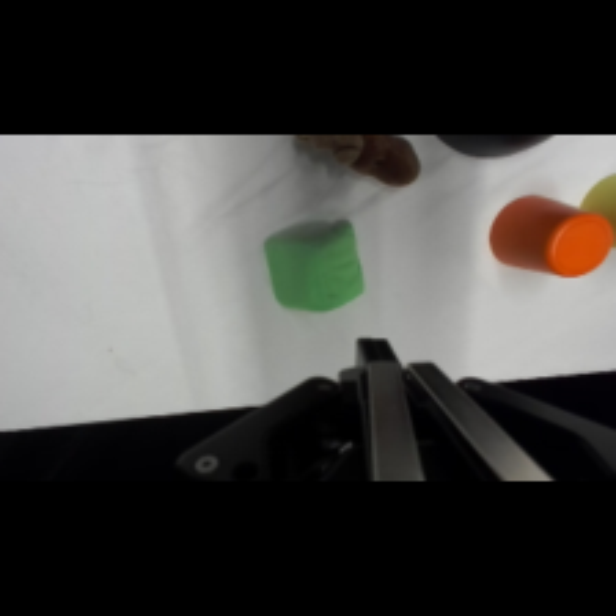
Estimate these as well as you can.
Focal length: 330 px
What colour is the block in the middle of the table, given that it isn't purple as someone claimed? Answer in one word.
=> Green
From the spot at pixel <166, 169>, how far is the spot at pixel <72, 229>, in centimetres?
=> 12.4 centimetres.
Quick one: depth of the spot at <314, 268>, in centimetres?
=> 32.1 centimetres.
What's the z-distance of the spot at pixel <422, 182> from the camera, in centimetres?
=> 34.8 centimetres.
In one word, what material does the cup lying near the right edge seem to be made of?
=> Plastic
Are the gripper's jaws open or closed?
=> The gripper looks nearly closed, with only a narrow gap between its jaws.
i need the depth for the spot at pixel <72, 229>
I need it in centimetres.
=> 35.6 centimetres.
